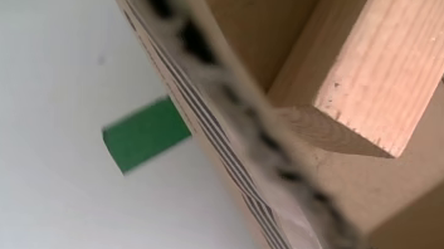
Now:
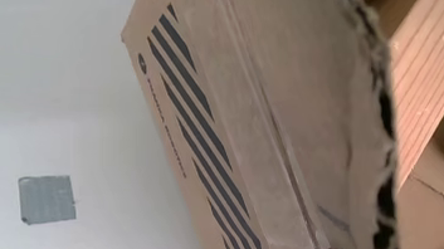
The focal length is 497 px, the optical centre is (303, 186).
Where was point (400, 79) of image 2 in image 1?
[409, 1]
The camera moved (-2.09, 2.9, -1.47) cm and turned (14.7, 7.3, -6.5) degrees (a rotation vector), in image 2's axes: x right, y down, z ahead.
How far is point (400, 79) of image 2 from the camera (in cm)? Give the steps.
Match in image 1: (409, 1)
Lens distortion: small
With the camera's turn undone = (409, 1) rotated by (-14.7, -7.3, 6.5) degrees = (352, 147)
Parallax in y = 147 - 79 = 68 px
Pixels from centre = 147 - 186 = -39 px
Depth = (focal length * move down - pixels from centre * move ahead) / parallax = (497 * 2.9 - (-39) * (-1.47)) / 68 = (1441.3 - 57.33) / 68 = 1383.97 / 68 = 20.4 cm
